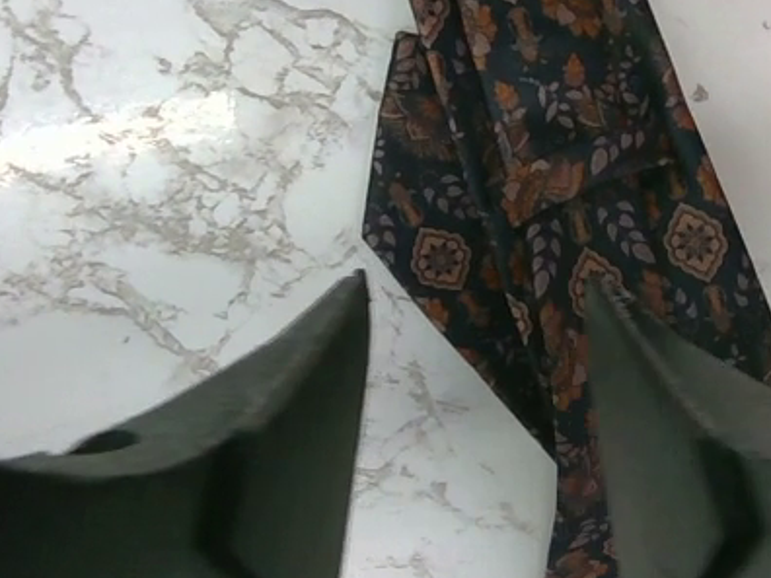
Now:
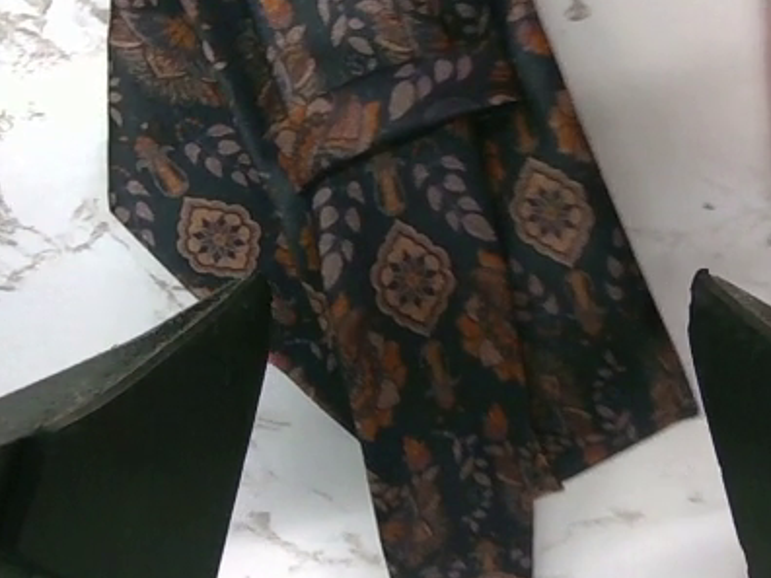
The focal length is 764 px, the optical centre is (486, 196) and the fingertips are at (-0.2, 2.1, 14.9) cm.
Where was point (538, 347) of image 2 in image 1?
[682, 341]
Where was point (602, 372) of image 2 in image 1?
[728, 361]
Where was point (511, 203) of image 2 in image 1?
[664, 235]
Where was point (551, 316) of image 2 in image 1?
[692, 319]
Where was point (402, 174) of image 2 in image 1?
[589, 214]
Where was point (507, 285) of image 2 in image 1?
[662, 295]
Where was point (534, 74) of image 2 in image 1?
[684, 144]
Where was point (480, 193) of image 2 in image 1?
[643, 228]
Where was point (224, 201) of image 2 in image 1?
[447, 231]
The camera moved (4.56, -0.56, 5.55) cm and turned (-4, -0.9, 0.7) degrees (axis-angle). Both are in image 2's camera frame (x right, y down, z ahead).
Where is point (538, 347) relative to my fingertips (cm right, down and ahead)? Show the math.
Match in image 1: (682, 341)
Lens distortion: small
Without the rotation = (682, 341) rotated by (4, 0.9, -0.7) degrees = (694, 284)
Parallax in x = 694 - 538 = 156 px
Pixels from centre = 694 - 486 = 208 px
Depth = (focal length * move right - pixels from centre * move ahead) / parallax = (764 * 4.56 - 208 * 5.55) / 156 = (3483.84 - 1154.4) / 156 = 2329.44 / 156 = 14.9 cm
Right of the camera = (x - centre x) * depth / focal length = (538 - 486) * 14.9 / 764 = 1.0 cm
Down from the camera = (y - centre y) * depth / focal length = (347 - 196) * 14.9 / 764 = 2.9 cm
Offset = (right, down, depth) - fingertips = (1.0, 2.9, 14.9) - (-0.2, 2.1, 14.9) = (1.2, 0.8, 0.0) cm
Between the fingers? yes
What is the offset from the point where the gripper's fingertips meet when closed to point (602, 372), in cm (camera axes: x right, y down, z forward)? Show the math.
Match in image 1: (728, 361)
Lens distortion: small
Without the rotation = (728, 361) rotated by (4, 0.9, -0.7) degrees = (740, 304)
Parallax in x = 740 - 602 = 138 px
Pixels from centre = 740 - 486 = 254 px
Depth = (focal length * move right - pixels from centre * move ahead) / parallax = (764 * 4.56 - 254 * 5.55) / 138 = (3483.84 - 1409.7) / 138 = 2074.14 / 138 = 15.0 cm
Right of the camera = (x - centre x) * depth / focal length = (602 - 486) * 15.0 / 764 = 2.3 cm
Down from the camera = (y - centre y) * depth / focal length = (372 - 196) * 15.0 / 764 = 3.5 cm
Offset = (right, down, depth) - fingertips = (2.3, 3.5, 15.0) - (-0.2, 2.1, 14.9) = (2.5, 1.4, 0.1) cm
Between the fingers? maybe
